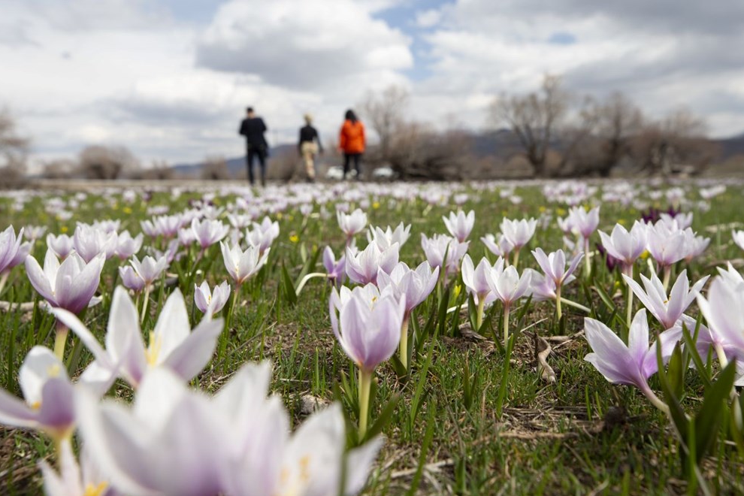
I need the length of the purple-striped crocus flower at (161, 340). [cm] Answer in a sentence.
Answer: The true length of the purple-striped crocus flower at (161, 340), not its pixel size, is 5.9 cm.
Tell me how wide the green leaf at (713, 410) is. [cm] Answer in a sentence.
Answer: The true width of the green leaf at (713, 410) is 1.2 cm.
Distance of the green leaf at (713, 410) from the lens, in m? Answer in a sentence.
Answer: The camera sees the green leaf at (713, 410) at a depth of 0.240 m.
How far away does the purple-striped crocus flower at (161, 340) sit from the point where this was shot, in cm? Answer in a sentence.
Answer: The z-distance from the camera to the purple-striped crocus flower at (161, 340) is 22.0 cm.
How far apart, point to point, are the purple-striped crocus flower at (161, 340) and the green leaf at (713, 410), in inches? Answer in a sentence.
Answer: A straight line from the purple-striped crocus flower at (161, 340) to the green leaf at (713, 410) would be 8.8 in long.
